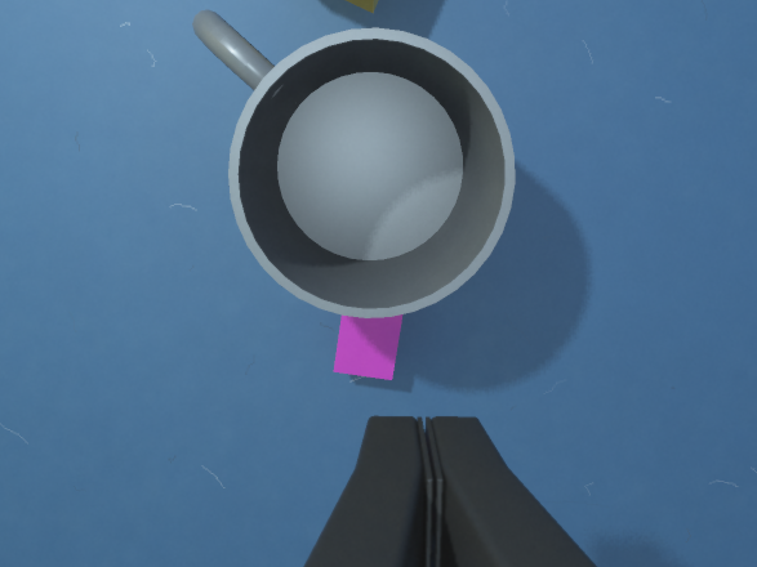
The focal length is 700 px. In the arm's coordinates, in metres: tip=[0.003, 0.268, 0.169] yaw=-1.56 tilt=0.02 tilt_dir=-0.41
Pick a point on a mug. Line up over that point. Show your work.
Mug: at (365, 168)
Going straight down, the gripper lands at: (390, 284)
Gap right in the picture ≈ -0.011 m
Gap up in the picture ≈ 0.051 m
Picture right, in the arm's axes = (cos(yaw), sin(yaw)) = (cos(-1.56), sin(-1.56)) = (0.011, -1.000)
Picture up, in the arm's axes = (-sin(yaw), cos(yaw)) = (1.000, 0.011)
Move = gap right × picture right + gap up × picture up = -0.011 × (0.011, -1.000) + 0.051 × (1.000, 0.011) = (0.051, 0.012) m
Goal = tip + move = (0.003, 0.268) + (0.051, 0.012) = (0.054, 0.280) m
Distance to move = √(0.051² + 0.012²) = 0.052 m
Lined up already (within 0.02 m)? 0.052 ≥ 0.02, so no
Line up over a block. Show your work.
Block: at (368, 345)
Going straight down, the gripper lands at: (390, 284)
Gap right in the picture ≈ -0.010 m
Gap up in the picture ≈ -0.022 m
Picture right, in the arm's axes = (cos(yaw), sin(yaw)) = (cos(-1.56), sin(-1.56)) = (0.011, -1.000)
Picture up, in the arm's axes = (-sin(yaw), cos(yaw)) = (1.000, 0.011)
Move = gap right × picture right + gap up × picture up = -0.010 × (0.011, -1.000) + (-0.022) × (1.000, 0.011) = (-0.022, 0.010) m
Goal = tip + move = (0.003, 0.268) + (-0.022, 0.010) = (-0.019, 0.278) m
Distance to move = √((-0.022)² + 0.010²) = 0.024 m
Lined up already (within 0.02 m)? 0.024 ≥ 0.02, so no
